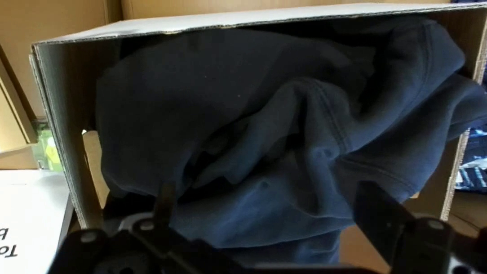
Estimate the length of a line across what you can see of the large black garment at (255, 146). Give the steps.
Physical span ≈ 33.8 cm
Edges: (102, 157), (460, 133)
Span in the image = √((460 - 102)² + (157 - 133)²) = 359 px
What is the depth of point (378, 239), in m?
0.140
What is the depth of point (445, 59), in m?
0.264
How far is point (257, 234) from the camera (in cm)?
31.7
